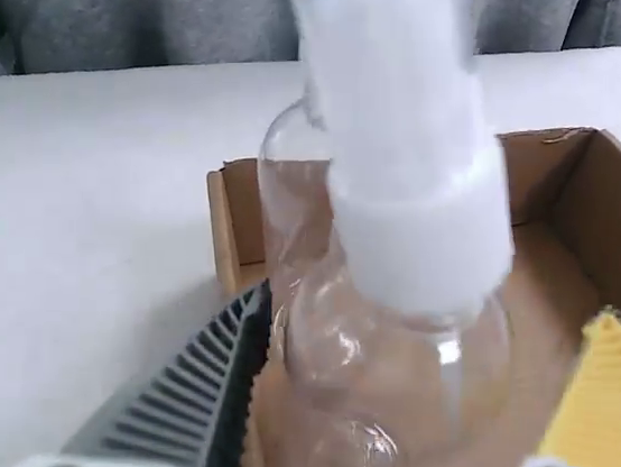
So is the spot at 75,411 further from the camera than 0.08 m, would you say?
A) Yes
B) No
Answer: A)
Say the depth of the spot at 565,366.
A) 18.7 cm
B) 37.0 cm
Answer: A)
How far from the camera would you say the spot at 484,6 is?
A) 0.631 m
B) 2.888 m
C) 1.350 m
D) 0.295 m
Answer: D)
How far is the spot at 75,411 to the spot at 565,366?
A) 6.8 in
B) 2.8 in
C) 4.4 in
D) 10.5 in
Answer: A)
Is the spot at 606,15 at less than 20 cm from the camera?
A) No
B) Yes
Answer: A)
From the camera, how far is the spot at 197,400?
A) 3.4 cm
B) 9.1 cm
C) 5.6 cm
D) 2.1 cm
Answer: B)
